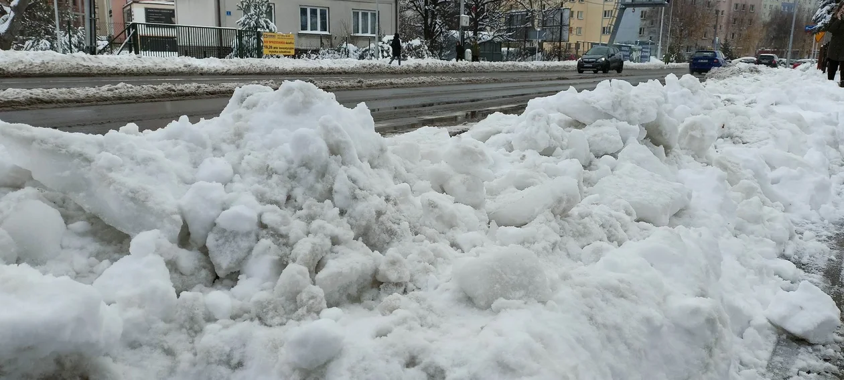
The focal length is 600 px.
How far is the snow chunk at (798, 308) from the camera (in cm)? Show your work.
Opposite edges: (775, 295), (837, 327)
Physical size: about 32.3 cm
Size in the image = sqrt((837 - 775)^2 + (327 - 295)^2) = 70 px
Depth = focal length * physical size / size in the image = 600 * 32.3 / 70 = 276.9 cm
